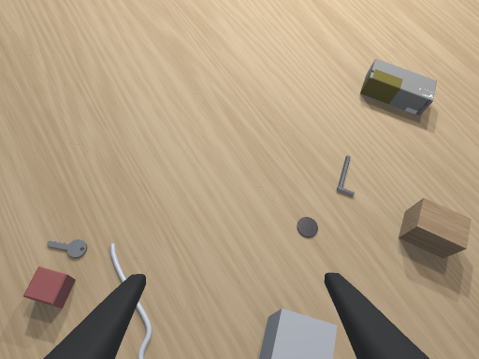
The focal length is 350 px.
How much do I need to move up or down, in my own frame, to center the gripper on the cube at (50, 287), in centimetres? Count up as positive.
-10.6
For alignment with the key at (71, 247), what lateral step should the arm take, in centimetres? Use signs: + is right.
-16.4
up or down, gripper frame, gripper line to the box at (399, 87), how far
(in centimetres) Count up as positive.
6.5
Is the gripper going to be short of the block at (435, 228) even after moving 44 cm in the direction it points?
No
In the camera's picture, would you move the gripper up or down to point at the block at (297, 337)?
down
